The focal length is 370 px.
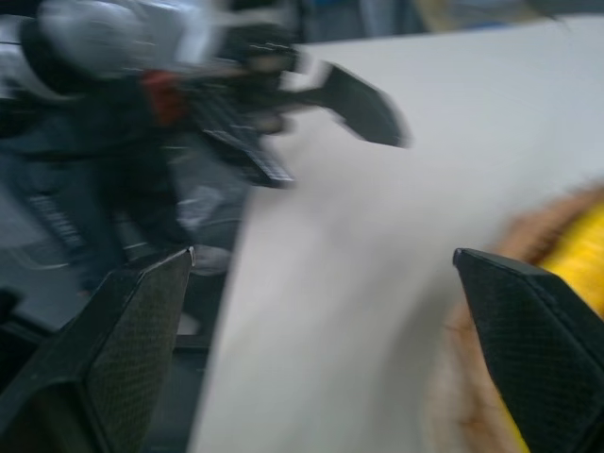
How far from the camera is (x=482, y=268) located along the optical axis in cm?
8.9

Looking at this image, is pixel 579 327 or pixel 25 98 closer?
pixel 579 327

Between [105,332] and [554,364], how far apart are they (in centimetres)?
7.5

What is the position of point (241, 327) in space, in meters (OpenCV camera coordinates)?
(-0.036, 0.066, 0.243)

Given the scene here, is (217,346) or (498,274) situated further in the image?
(217,346)

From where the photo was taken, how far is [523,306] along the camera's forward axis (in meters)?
0.072

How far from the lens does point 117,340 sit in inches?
2.35

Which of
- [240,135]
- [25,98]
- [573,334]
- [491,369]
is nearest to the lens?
[573,334]

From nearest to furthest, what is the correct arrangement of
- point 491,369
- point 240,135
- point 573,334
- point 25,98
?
1. point 573,334
2. point 491,369
3. point 240,135
4. point 25,98

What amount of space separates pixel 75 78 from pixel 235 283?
0.616 feet

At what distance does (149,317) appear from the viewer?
7.1cm

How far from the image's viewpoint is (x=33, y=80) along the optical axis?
0.264 m

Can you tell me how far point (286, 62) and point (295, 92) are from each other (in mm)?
20

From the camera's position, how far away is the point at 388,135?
0.676 ft

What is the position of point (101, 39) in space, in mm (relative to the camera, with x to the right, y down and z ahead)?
(-129, -123, 244)

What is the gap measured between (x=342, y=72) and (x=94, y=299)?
18.3 centimetres

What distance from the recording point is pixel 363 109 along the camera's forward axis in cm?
20.8

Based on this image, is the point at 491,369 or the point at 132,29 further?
the point at 132,29

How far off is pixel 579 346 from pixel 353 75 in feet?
0.589

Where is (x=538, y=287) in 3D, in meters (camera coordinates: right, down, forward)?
(0.046, 0.012, 0.070)

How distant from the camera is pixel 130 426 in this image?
63 millimetres

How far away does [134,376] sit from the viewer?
0.064m

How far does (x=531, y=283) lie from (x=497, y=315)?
0.040ft
